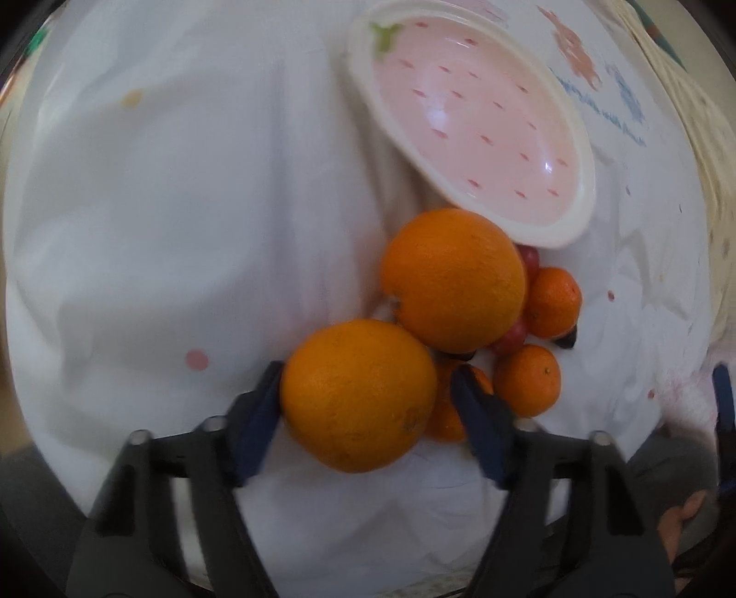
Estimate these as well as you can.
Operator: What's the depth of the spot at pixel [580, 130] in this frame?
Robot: About 15.9 cm
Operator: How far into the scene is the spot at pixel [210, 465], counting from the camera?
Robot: About 5.3 cm
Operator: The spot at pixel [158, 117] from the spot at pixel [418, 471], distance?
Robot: About 21.9 cm
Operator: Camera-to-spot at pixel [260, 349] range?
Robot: About 11.0 cm
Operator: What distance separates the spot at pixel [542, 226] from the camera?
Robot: About 14.0 cm
